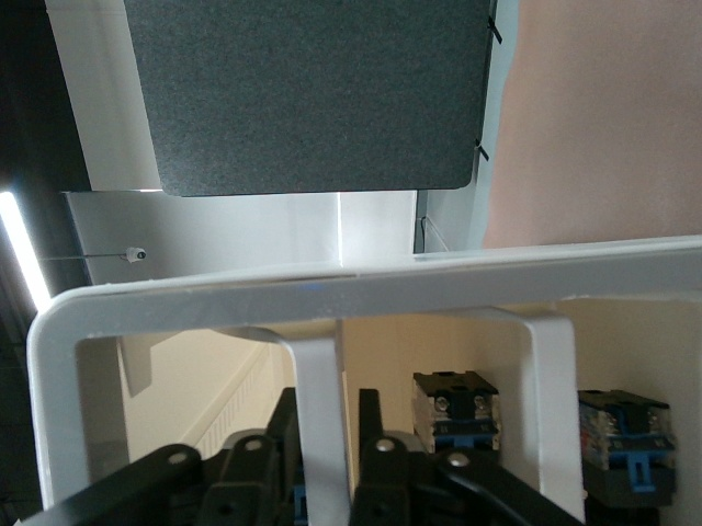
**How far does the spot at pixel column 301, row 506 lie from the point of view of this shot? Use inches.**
Around 6.4 in.

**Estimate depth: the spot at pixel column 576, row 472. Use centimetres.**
12.2 cm or so.

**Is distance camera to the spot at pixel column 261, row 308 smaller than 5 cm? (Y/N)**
N.

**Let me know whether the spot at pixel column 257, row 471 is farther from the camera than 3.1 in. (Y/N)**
Y.

